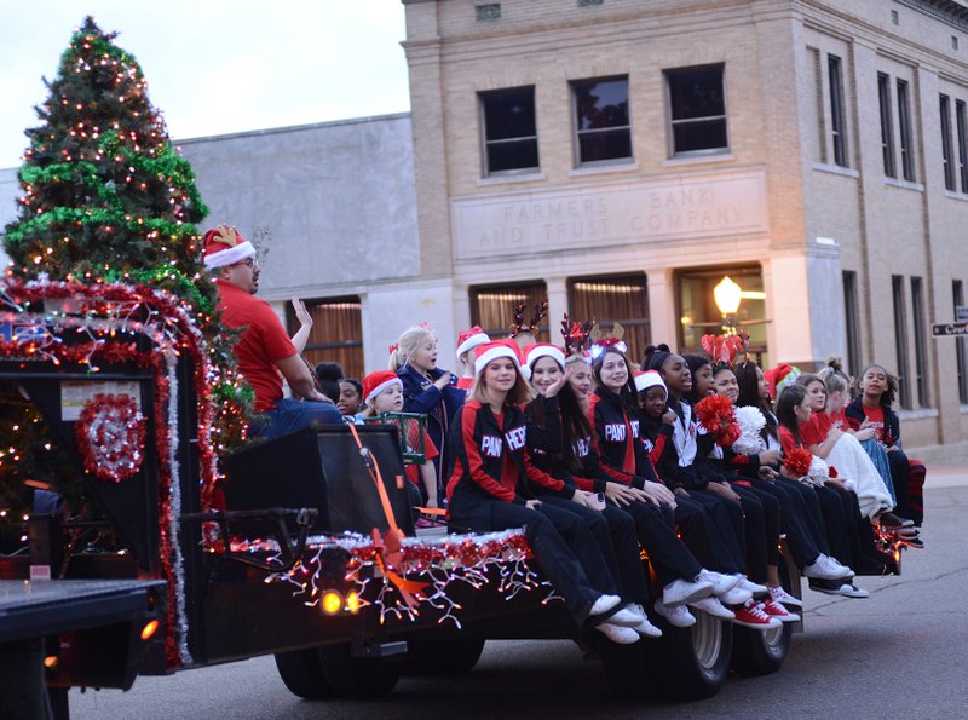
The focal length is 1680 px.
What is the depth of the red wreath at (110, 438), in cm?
618.0
